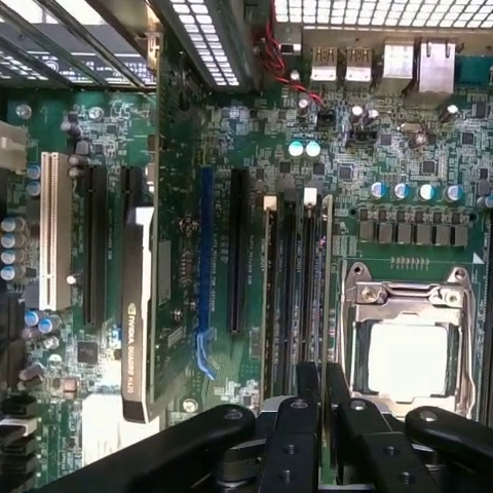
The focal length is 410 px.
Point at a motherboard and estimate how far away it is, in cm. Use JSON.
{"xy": [235, 238], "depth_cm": 22.6}
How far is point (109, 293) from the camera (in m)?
0.231
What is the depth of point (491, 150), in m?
0.222
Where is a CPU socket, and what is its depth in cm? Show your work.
Pixel: (407, 333)
Opposite edges: (339, 339), (471, 339)
Apparent size = 471 - 339 = 132 px
Physical size ≈ 7.3 cm
Depth = focal length * physical size / apparent size = 410 * 7.3 / 132 = 22.7 cm
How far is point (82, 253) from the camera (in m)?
0.228
